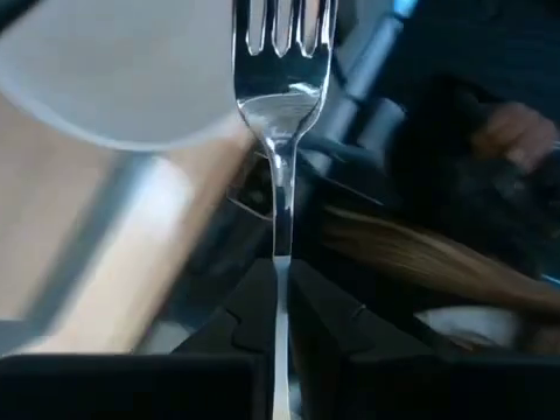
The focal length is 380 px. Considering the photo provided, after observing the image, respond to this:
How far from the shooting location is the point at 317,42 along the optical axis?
0.340 ft

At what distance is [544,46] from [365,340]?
5.945ft

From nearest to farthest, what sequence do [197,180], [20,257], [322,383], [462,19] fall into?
[322,383] < [20,257] < [197,180] < [462,19]

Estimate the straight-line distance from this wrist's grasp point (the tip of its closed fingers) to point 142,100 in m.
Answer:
0.10

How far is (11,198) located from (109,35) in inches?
3.48

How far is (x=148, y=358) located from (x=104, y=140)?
104 millimetres

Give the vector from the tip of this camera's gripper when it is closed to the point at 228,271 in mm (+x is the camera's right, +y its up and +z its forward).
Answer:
(-46, -32, 212)

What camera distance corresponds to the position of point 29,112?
16.0 centimetres

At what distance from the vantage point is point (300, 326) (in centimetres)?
8.5

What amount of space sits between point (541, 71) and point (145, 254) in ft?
5.47

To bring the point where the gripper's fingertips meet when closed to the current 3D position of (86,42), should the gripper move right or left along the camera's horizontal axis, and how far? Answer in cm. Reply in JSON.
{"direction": "left", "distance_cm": 8.1}

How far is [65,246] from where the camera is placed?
0.20 meters

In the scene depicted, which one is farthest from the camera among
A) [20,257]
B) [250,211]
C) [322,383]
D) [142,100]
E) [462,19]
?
[462,19]

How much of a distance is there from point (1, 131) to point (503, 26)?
72.60 inches

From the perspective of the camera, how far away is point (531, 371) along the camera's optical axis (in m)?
0.04

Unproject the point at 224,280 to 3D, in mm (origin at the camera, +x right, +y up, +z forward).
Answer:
(-49, -62, 329)

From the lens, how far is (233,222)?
11.77 inches

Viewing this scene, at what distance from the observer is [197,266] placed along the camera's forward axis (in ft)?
0.99

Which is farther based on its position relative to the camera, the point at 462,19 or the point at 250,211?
the point at 462,19

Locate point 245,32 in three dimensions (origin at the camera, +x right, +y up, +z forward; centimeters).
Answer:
(-0.9, 4.8, 10.1)

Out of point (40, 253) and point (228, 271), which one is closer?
point (40, 253)

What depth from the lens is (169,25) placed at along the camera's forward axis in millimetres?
169

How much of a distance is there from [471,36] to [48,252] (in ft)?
5.84

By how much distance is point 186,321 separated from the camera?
0.32 metres

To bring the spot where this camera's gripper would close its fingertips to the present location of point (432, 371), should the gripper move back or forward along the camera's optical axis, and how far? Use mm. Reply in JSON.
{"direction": "back", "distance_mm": 73}

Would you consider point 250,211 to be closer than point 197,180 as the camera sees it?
No

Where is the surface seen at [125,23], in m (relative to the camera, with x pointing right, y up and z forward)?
(-0.070, 0.084, 0.165)
